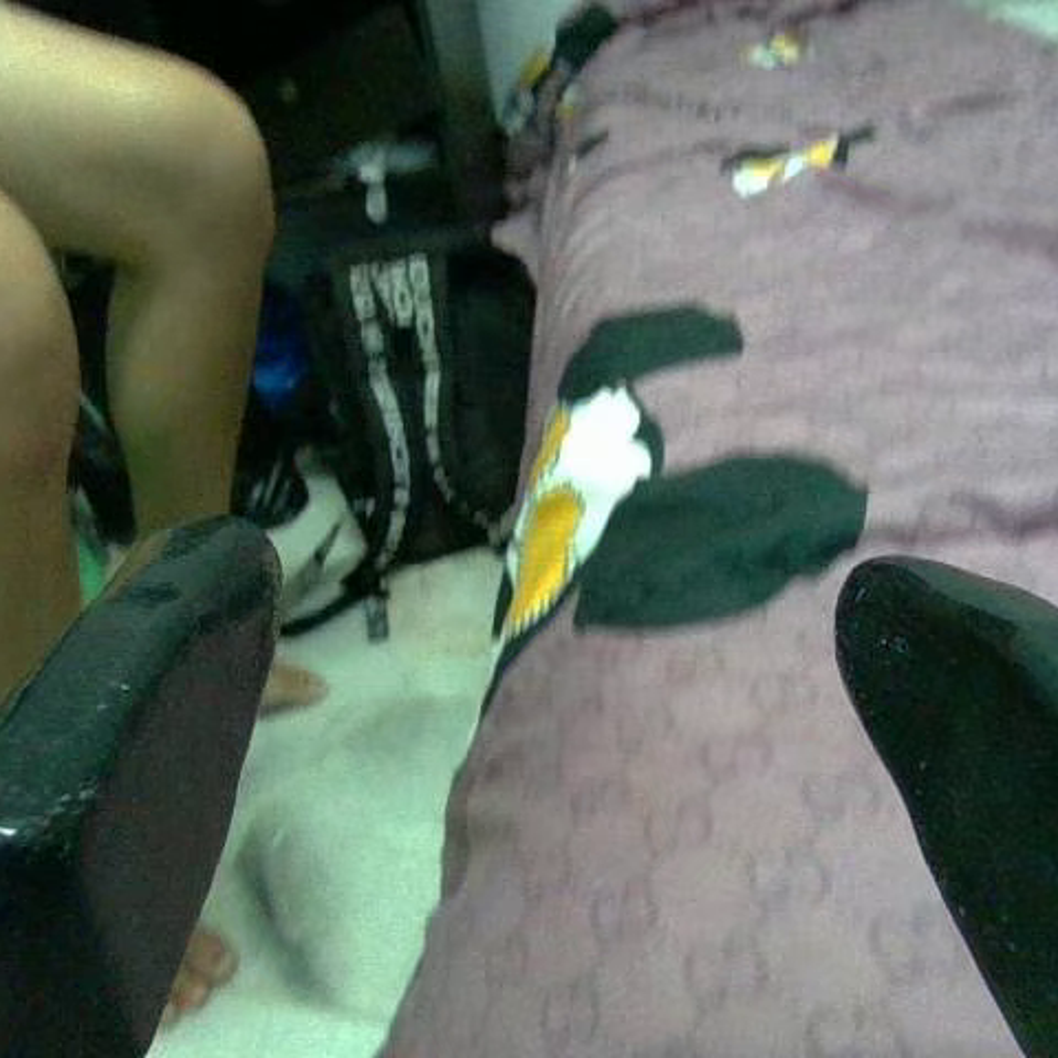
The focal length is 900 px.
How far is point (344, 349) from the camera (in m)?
0.983
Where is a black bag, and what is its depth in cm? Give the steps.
Position in the image: (422, 318)
Edges: (401, 565), (426, 233)
Apparent span = sqrt((426 - 401)**2 + (565 - 233)**2) = 333 px
Actual span ~ 36.7 cm
Distance = focal length * actual span / apparent span = 900 * 36.7 / 333 = 99.2 cm
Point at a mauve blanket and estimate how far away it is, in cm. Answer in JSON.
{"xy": [966, 303], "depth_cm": 39.4}
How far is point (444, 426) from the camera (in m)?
0.990
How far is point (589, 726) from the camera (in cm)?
23.7
